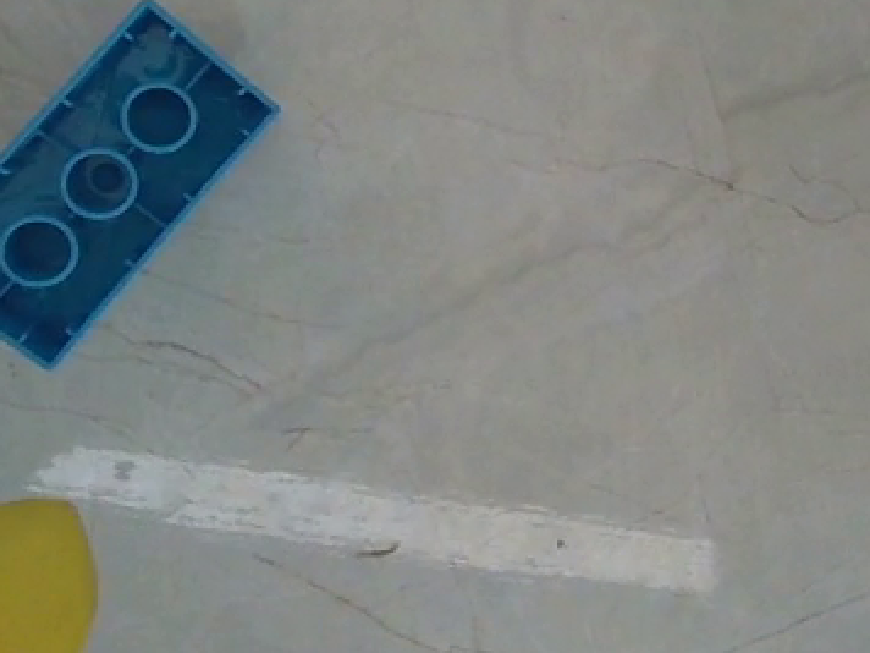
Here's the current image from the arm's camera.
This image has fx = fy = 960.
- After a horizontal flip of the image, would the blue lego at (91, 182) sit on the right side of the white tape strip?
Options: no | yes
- yes
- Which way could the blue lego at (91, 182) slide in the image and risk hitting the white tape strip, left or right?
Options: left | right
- right
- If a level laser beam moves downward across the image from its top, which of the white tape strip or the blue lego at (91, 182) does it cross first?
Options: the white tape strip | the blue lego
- the blue lego
